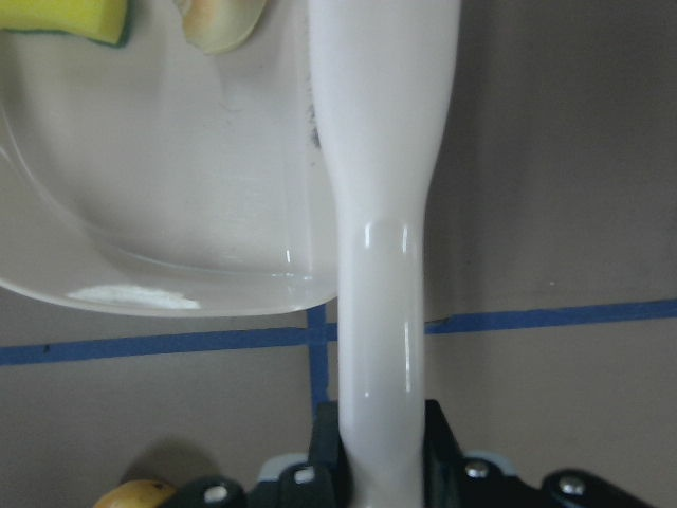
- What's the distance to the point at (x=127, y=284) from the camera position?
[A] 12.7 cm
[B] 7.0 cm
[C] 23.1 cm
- C
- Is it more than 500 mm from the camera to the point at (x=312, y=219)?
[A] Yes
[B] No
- B
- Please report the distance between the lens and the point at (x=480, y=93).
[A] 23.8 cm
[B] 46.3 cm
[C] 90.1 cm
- A
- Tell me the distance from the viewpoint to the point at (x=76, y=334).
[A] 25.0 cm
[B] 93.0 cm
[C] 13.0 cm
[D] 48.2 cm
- A
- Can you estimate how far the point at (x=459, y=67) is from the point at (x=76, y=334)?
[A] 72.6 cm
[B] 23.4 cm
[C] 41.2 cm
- B
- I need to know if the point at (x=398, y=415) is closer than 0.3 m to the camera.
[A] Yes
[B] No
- A
